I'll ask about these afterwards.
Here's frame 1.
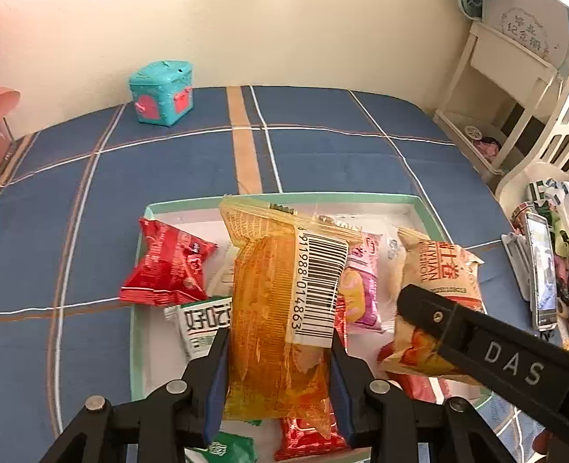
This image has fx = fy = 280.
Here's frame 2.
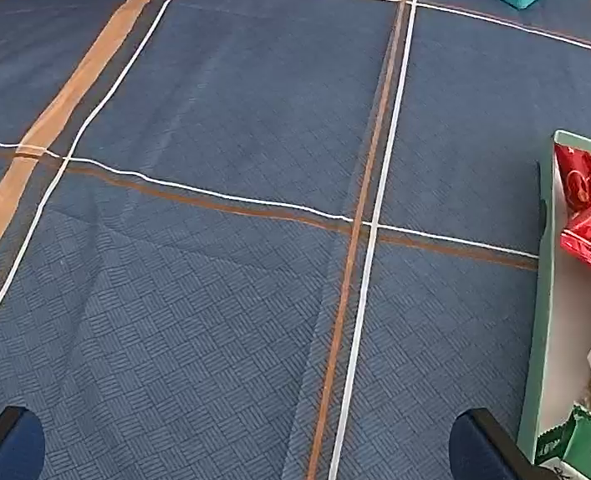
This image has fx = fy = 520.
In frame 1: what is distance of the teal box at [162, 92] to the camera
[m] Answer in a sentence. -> It's about 0.315 m away.
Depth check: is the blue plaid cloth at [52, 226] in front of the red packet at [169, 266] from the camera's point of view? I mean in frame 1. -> nope
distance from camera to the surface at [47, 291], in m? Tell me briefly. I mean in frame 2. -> 0.259 m, roughly.
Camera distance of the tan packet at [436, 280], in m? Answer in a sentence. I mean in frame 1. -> It's about 0.130 m away.
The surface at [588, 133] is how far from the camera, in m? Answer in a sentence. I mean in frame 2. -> The camera is 0.322 m from the surface at [588, 133].
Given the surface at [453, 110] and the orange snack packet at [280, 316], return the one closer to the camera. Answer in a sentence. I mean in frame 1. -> The orange snack packet at [280, 316] is closer.
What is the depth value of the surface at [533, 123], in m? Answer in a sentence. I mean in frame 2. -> I'd estimate 0.323 m.
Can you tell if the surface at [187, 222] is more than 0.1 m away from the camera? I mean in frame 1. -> yep
